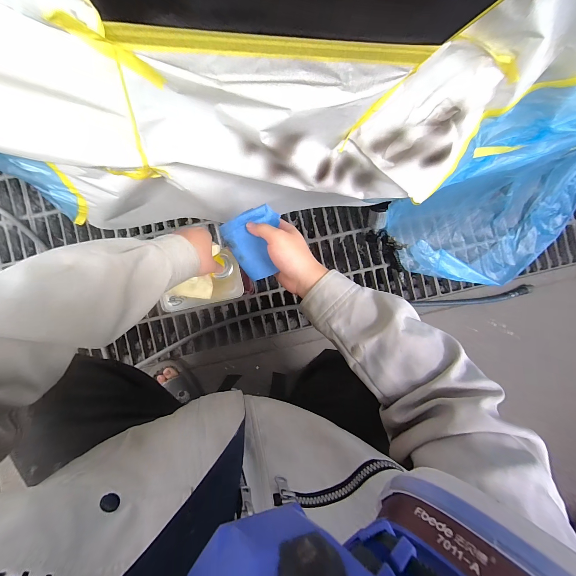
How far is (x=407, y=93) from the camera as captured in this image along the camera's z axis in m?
0.30

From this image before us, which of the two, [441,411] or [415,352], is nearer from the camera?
[441,411]

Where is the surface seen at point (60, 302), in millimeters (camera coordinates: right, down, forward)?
(-215, 14, 244)

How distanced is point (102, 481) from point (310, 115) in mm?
393

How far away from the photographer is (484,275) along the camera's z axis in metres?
0.79

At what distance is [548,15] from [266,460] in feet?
1.57

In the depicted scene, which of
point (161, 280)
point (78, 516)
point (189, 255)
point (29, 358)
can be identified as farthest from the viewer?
point (189, 255)

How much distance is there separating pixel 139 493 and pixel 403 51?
45.5 centimetres

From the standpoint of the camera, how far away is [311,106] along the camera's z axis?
26.9 centimetres

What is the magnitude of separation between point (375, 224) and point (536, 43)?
475 millimetres

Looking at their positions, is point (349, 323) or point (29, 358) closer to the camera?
point (29, 358)

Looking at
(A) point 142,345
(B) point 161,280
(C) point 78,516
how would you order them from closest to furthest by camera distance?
(C) point 78,516 → (B) point 161,280 → (A) point 142,345

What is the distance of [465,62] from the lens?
10.72 inches

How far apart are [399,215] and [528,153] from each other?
30.3 cm

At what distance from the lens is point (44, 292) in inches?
9.28

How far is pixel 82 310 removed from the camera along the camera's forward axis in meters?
0.26

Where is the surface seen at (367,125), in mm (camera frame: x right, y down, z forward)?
(103, -211, 335)

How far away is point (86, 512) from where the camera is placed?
0.601 ft

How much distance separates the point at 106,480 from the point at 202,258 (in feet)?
0.89

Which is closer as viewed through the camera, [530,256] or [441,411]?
[441,411]

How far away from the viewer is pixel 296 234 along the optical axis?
38.2 cm

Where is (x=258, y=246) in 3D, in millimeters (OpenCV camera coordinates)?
(-47, -65, 411)

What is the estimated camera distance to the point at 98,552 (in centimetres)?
16.4
